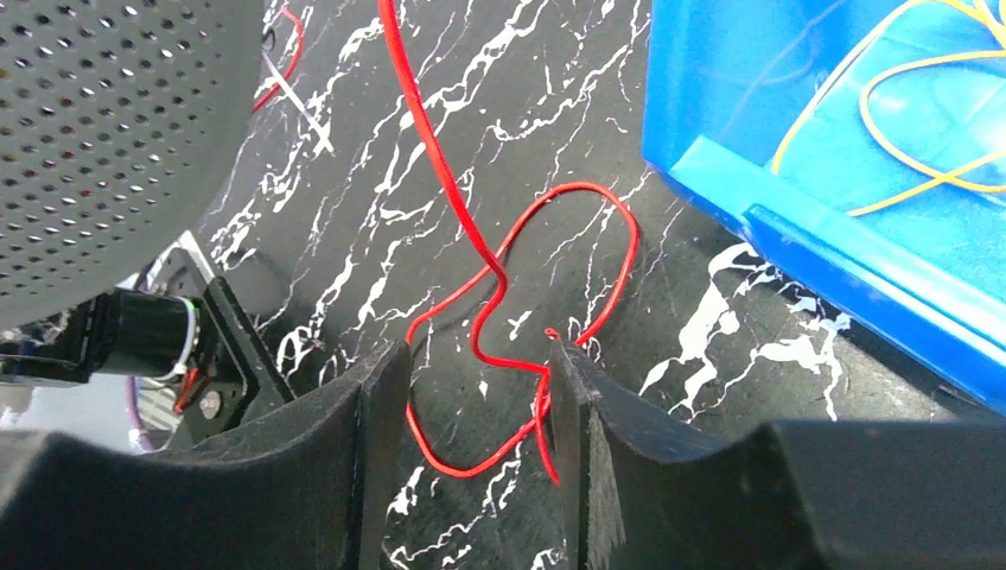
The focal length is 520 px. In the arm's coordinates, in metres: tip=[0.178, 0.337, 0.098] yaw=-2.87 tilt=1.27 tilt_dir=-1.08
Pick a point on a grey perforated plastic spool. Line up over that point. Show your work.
Grey perforated plastic spool: pixel (131, 74)
Going straight down, the gripper lands at: (595, 383)
Offset right in the picture ≈ -0.024 m
Offset up in the picture ≈ 0.047 m
Picture right, in the arm's axes = (cos(yaw), sin(yaw)) = (cos(-2.87), sin(-2.87)) = (-0.963, -0.268)
Picture up, in the arm's axes = (-sin(yaw), cos(yaw)) = (0.268, -0.963)
Move = offset right · picture right + offset up · picture up = -0.024 · (-0.963, -0.268) + 0.047 · (0.268, -0.963) = (0.036, -0.039) m
Target = tip + move = (0.178, 0.337) + (0.036, -0.039) = (0.214, 0.298) m
Length of the move = √(0.036² + (-0.039)²) = 0.053 m
Already lined up (within 0.02 m)? 0.053 ≥ 0.02, so no
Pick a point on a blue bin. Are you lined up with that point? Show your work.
Blue bin: pixel (906, 264)
Going straight down, the gripper lands at: (595, 383)
Offset right in the picture ≈ 0.105 m
Offset up in the picture ≈ 0.011 m
Picture right, in the arm's axes = (cos(yaw), sin(yaw)) = (cos(-2.87), sin(-2.87)) = (-0.963, -0.268)
Picture up, in the arm's axes = (-sin(yaw), cos(yaw)) = (0.268, -0.963)
Move = offset right · picture right + offset up · picture up = 0.105 · (-0.963, -0.268) + 0.011 · (0.268, -0.963) = (-0.098, -0.039) m
Target = tip + move = (0.178, 0.337) + (-0.098, -0.039) = (0.080, 0.298) m
Length of the move = √((-0.098)² + (-0.039)²) = 0.105 m
Lined up (within 0.02 m)? 0.105 ≥ 0.02, so no
